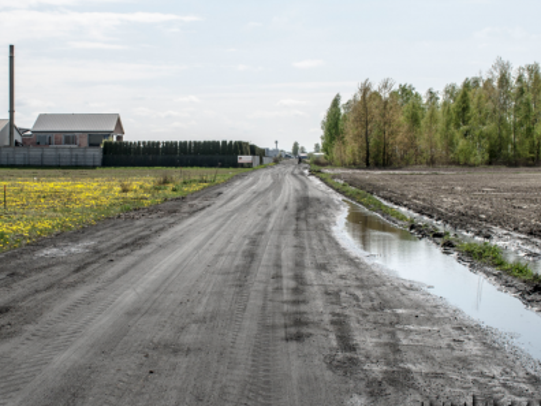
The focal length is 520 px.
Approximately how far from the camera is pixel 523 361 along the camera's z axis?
530 centimetres

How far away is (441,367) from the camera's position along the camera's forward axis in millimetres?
4975

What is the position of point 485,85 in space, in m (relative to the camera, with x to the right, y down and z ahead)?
(30.78, -16.90, 77.99)

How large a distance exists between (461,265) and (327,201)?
12931 millimetres

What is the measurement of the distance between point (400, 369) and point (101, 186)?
28841 millimetres

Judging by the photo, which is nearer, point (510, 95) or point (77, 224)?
point (77, 224)

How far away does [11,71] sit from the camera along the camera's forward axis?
186 ft

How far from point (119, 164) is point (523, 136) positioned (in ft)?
185

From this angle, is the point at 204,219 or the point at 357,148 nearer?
the point at 204,219

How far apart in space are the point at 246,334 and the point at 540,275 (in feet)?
19.3

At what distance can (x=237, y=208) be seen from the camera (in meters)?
19.9

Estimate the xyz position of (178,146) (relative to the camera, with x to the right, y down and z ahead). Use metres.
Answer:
(-13.91, -8.43, 77.63)

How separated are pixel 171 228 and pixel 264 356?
370 inches

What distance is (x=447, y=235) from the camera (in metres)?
13.5

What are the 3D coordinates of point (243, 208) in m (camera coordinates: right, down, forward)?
(-1.03, 0.21, 19.86)

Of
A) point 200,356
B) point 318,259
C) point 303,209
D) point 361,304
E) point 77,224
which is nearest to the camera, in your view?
point 200,356

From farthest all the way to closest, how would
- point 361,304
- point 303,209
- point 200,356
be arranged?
1. point 303,209
2. point 361,304
3. point 200,356

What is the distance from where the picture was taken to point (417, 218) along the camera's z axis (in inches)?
693

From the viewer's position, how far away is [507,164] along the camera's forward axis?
240 ft

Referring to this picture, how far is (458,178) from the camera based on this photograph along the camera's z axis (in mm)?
44271

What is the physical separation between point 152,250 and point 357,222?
7740mm

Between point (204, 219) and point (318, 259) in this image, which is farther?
point (204, 219)

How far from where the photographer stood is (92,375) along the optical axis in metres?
4.44
